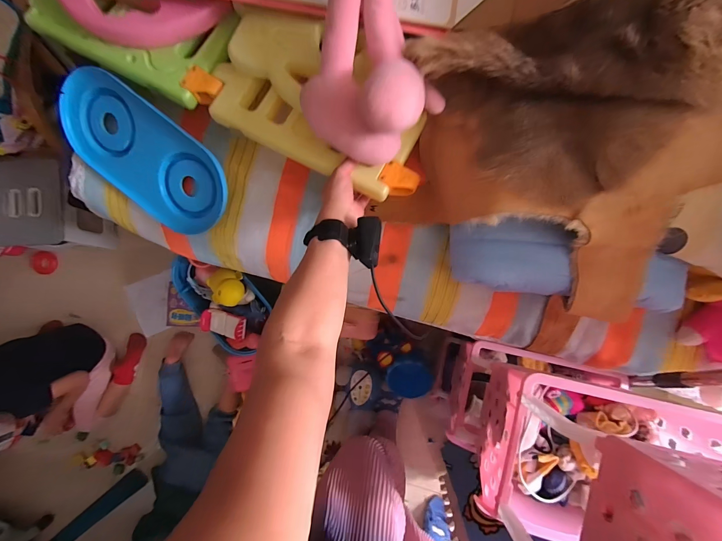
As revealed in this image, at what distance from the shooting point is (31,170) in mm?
1133

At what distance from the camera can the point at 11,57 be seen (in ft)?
2.762

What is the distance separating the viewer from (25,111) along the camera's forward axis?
0.910 m

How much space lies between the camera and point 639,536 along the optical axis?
0.843 ft

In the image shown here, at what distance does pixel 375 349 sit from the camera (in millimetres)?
1082

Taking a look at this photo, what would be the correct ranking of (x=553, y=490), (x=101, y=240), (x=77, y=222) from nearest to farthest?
(x=553, y=490), (x=77, y=222), (x=101, y=240)

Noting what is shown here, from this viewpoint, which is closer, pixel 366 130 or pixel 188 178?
pixel 366 130

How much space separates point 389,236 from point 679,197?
0.418 meters

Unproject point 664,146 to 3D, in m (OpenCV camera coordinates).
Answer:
(0.381, -0.156, 0.395)

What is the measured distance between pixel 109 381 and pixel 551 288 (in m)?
1.451

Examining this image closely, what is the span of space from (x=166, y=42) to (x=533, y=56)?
0.597 m

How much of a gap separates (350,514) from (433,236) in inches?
22.50

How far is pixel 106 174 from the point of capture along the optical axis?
65.2 cm

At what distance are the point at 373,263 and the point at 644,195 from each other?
1.181 feet

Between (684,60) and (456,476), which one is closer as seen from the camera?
(684,60)

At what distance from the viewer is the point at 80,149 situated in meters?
0.646

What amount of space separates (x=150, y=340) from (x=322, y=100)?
1.162 meters

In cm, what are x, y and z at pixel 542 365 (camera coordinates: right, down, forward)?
(42.7, 22.4, 74.0)

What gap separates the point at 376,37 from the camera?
1.424ft

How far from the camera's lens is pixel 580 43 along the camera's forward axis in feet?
1.285

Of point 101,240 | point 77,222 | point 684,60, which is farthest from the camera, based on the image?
point 101,240

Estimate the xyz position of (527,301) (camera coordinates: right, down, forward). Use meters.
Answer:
(0.320, 0.060, 0.604)

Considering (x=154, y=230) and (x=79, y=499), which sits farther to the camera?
(x=79, y=499)
